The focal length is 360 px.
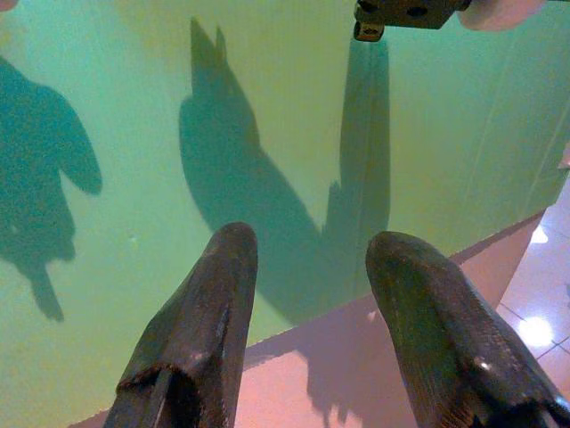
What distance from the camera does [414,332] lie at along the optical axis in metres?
0.07

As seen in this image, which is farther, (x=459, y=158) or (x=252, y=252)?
(x=459, y=158)

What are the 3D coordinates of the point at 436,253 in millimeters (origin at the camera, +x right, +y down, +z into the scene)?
(33, 9, 80)

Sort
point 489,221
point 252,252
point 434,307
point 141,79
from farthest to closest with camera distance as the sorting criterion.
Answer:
point 489,221
point 141,79
point 252,252
point 434,307

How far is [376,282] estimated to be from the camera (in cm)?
9.4

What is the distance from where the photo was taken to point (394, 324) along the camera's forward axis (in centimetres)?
8.4

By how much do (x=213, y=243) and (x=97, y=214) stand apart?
10.9 cm

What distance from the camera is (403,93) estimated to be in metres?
0.23

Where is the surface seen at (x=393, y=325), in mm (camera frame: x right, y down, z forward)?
(24, 26, 85)

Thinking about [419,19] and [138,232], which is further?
[138,232]

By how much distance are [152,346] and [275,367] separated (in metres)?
0.30

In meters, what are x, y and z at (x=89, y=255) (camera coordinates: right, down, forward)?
(-0.096, 0.020, 0.174)

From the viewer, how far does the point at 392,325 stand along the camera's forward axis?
0.282ft

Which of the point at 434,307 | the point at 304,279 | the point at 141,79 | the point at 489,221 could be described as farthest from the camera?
the point at 489,221

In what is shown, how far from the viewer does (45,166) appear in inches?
5.76

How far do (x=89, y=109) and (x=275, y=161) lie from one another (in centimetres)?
9.4

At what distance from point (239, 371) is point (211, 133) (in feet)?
0.42

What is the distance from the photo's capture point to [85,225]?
16.6cm

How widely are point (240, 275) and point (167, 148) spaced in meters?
0.11

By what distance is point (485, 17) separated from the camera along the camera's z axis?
0.10 meters

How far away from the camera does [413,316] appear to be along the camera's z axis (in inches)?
2.90

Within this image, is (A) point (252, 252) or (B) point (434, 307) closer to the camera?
(B) point (434, 307)

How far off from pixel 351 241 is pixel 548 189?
12.24 inches
